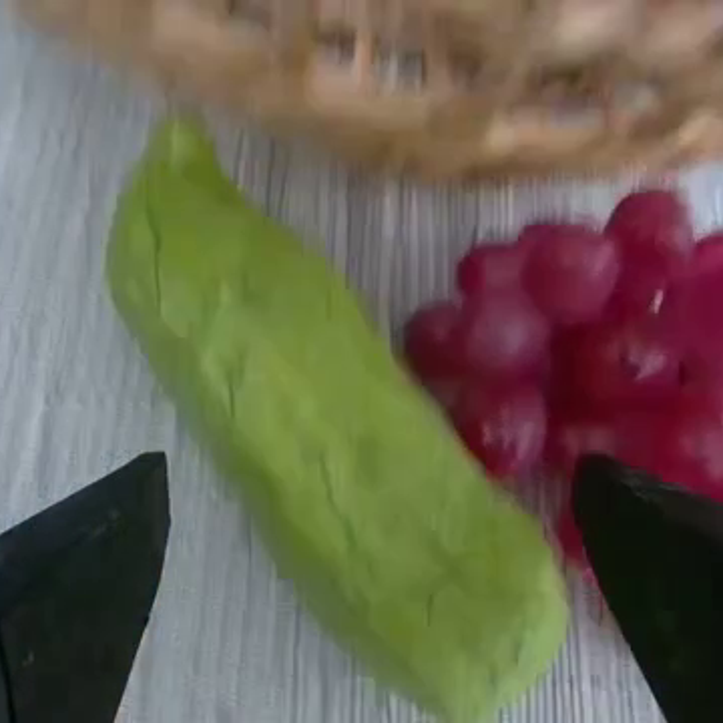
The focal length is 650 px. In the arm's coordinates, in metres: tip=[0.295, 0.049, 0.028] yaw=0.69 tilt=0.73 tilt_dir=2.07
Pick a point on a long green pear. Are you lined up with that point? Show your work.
Long green pear: pixel (308, 420)
Spot straight below the gripper: (383, 476)
Offset right in the picture: about -0.012 m
Offset up in the picture: about 0.009 m
Picture right, in the arm's axes = (cos(yaw), sin(yaw)) = (cos(0.69), sin(0.69)) = (0.771, 0.637)
Picture up, in the arm's axes = (-sin(yaw), cos(yaw)) = (-0.637, 0.771)
Move = offset right * picture right + offset up * picture up = -0.012 * (0.771, 0.637) + 0.009 * (-0.637, 0.771) = (-0.015, -0.001) m
New position = tip + move = (0.295, 0.049) + (-0.015, -0.001) = (0.280, 0.048) m
Length of the move = sqrt((-0.015)^2 + (-0.001)^2) = 0.015 m
Lined up (within 0.02 m)? 0.015 < 0.02, so yes
